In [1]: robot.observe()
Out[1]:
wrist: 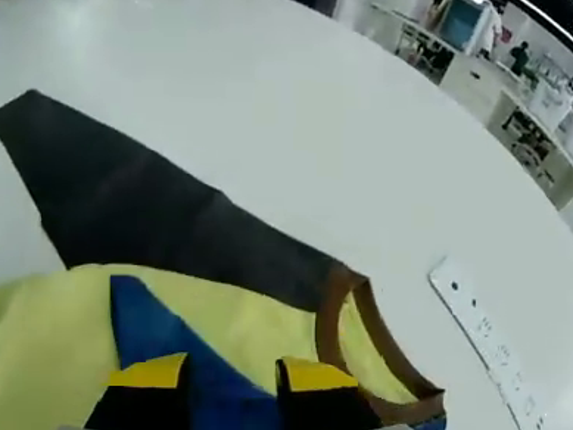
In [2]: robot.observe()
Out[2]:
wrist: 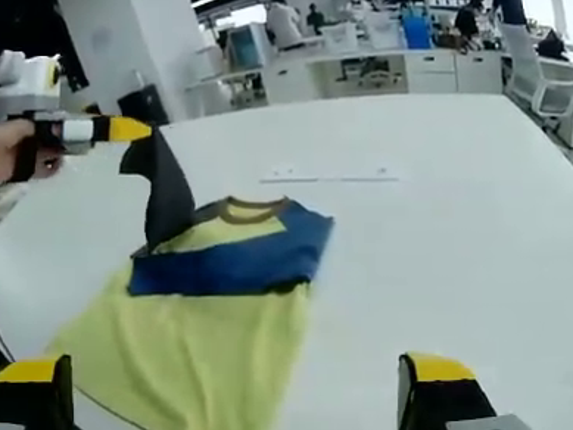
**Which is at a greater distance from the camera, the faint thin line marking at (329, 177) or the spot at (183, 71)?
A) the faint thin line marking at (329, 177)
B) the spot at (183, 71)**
B

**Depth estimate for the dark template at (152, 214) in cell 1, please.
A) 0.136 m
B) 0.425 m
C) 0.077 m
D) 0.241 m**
D

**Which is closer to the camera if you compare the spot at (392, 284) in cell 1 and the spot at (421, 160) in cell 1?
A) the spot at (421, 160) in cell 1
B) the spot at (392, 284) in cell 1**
B

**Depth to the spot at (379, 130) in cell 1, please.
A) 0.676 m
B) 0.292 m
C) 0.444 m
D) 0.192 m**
C

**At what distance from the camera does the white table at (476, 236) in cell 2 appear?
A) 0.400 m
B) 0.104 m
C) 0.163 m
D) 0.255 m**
A

